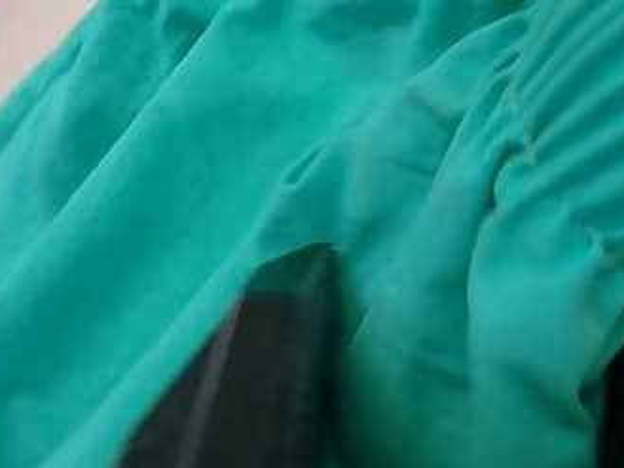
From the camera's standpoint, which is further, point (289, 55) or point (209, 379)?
point (289, 55)

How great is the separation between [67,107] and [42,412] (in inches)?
2.51

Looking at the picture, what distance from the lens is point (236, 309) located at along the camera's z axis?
0.079 m

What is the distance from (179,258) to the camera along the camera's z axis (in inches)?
5.12

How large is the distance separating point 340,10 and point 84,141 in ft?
0.218

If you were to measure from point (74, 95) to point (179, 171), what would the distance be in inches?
1.71

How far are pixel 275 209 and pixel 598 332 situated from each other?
0.192 ft

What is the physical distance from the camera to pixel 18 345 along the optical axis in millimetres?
136

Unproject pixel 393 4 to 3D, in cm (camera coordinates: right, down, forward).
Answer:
(1.3, -3.6, 11.4)

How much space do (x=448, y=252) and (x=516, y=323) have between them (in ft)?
0.047

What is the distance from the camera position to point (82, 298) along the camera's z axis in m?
0.134

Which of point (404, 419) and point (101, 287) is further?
point (101, 287)

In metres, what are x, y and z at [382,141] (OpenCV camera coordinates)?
(0.009, -0.012, 0.098)

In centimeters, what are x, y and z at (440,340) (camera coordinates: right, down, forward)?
(1.3, 1.0, 7.3)

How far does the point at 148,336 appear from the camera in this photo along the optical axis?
128mm

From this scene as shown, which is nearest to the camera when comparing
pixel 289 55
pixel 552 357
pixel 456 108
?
pixel 552 357

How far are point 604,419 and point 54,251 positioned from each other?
3.93 inches

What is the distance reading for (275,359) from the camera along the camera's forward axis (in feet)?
0.226

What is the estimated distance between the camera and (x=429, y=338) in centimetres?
7.4

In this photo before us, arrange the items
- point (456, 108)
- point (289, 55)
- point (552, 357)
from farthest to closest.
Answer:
1. point (289, 55)
2. point (456, 108)
3. point (552, 357)

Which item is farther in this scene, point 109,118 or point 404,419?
point 109,118

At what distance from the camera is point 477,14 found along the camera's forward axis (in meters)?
0.102

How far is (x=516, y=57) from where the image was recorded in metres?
0.082
